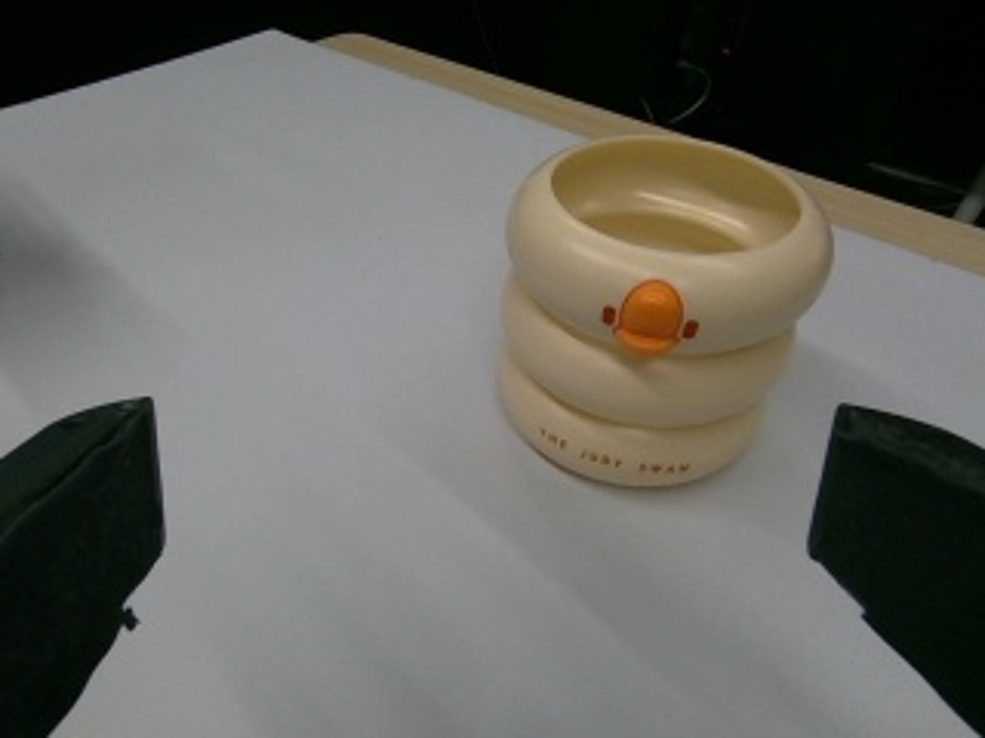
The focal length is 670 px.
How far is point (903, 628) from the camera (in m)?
0.07
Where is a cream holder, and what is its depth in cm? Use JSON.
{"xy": [620, 219], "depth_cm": 26.1}
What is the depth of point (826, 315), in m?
0.32
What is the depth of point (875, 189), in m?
1.73
